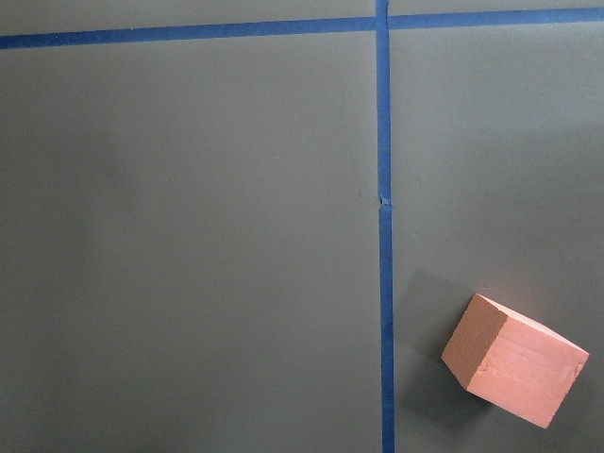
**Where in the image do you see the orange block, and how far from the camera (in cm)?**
[514, 369], 28.9 centimetres

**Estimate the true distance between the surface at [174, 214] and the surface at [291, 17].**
approximately 17.4 centimetres

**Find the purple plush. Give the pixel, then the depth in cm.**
not in the image

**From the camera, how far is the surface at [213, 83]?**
approximately 33.4 centimetres

